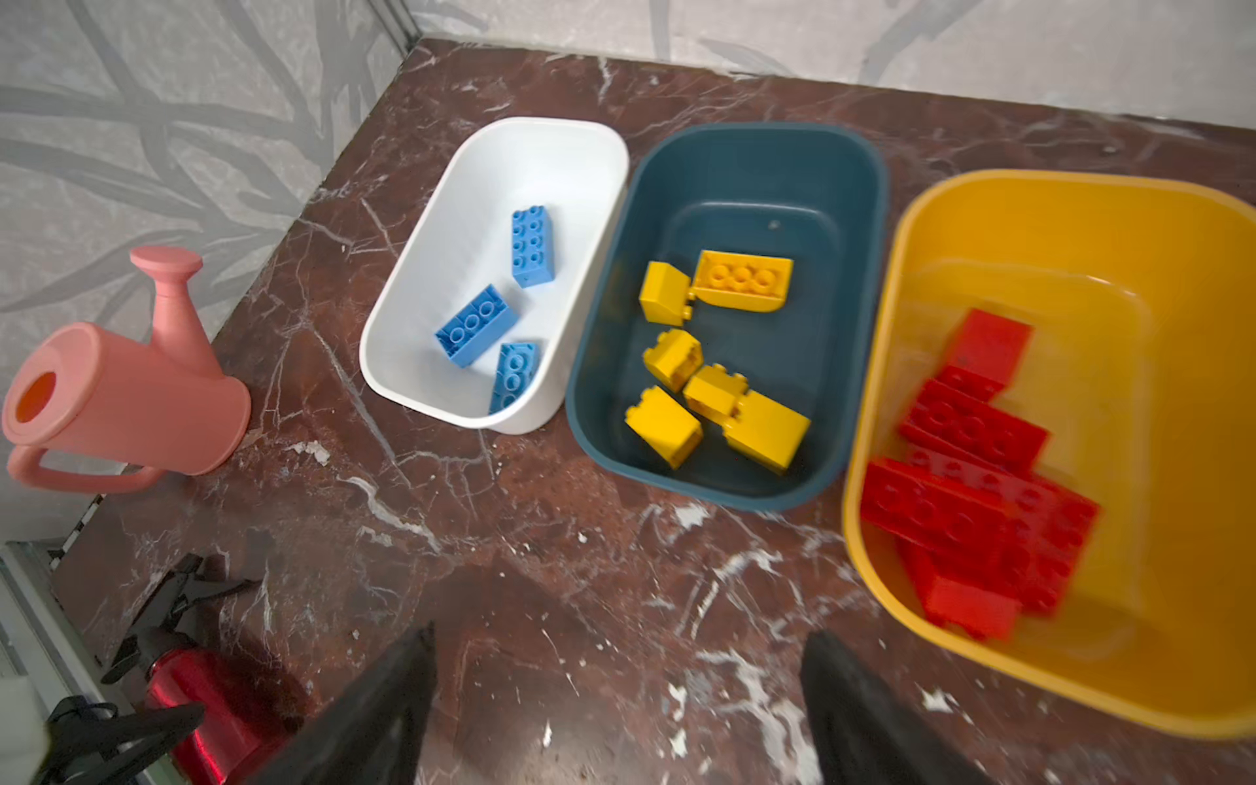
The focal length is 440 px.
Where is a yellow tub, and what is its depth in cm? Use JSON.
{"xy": [1088, 231], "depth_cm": 25.8}
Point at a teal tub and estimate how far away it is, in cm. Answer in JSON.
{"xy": [748, 190], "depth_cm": 34.9}
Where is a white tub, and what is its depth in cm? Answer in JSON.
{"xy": [407, 306], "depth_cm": 36.9}
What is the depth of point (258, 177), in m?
0.545
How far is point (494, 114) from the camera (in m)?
0.488
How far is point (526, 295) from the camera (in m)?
0.394
